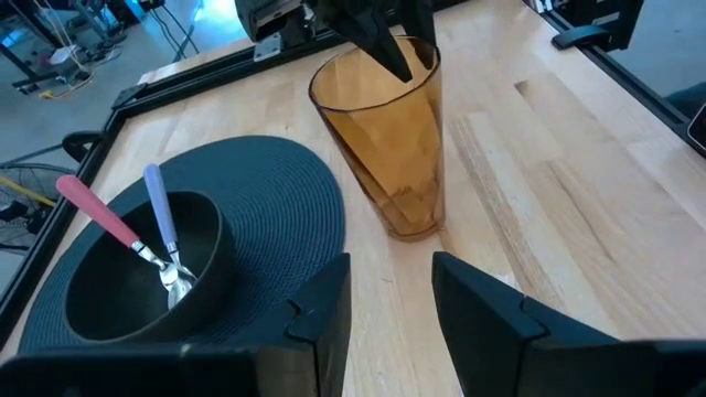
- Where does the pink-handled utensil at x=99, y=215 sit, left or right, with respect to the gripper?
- left
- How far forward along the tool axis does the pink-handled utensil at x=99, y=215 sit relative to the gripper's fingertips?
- 20.6 centimeters
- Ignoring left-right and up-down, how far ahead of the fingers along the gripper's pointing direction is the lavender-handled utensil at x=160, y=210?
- 21.3 centimeters
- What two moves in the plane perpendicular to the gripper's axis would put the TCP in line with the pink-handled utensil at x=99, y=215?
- left: 24.8 centimeters, then down: 6.8 centimeters
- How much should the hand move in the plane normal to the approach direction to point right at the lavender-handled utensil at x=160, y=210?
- left: 19.4 centimeters, then down: 6.5 centimeters
